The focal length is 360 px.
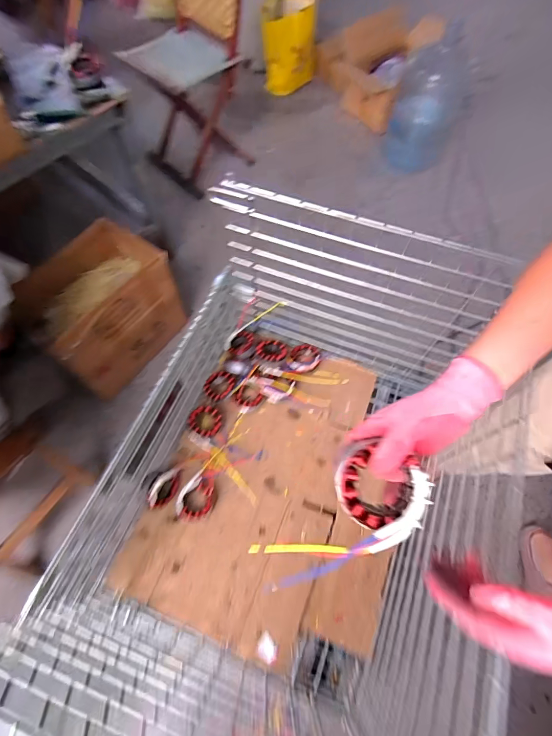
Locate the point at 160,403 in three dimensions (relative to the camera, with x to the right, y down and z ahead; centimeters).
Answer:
(-25.4, 8.0, 80.4)

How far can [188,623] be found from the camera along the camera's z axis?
0.784 metres

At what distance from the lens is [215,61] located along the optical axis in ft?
3.996

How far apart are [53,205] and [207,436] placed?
1.307 m

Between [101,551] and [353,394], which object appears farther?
[353,394]

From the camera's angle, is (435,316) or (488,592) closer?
(488,592)

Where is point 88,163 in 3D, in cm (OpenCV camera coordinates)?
(-68.7, -74.7, 133.0)

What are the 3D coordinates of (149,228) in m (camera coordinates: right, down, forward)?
(-0.448, -0.496, 1.290)

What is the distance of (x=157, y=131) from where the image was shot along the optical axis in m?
1.496

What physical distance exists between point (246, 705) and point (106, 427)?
79.3 cm

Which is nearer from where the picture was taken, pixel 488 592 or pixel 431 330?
pixel 488 592

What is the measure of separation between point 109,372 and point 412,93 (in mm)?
1517

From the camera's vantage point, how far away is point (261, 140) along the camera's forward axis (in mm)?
1771

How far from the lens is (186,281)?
1.475 m

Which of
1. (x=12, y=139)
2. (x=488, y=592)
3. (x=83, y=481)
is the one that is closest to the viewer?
(x=488, y=592)

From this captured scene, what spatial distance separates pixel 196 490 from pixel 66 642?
0.370 m

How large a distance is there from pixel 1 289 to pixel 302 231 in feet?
2.067

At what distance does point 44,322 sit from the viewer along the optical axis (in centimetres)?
103.2

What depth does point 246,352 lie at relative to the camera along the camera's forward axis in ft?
3.289

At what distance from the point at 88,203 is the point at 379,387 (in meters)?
1.452

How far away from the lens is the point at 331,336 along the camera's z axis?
97.0 cm

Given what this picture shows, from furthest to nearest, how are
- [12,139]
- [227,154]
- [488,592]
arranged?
[227,154] > [12,139] > [488,592]

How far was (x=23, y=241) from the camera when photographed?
1676 mm
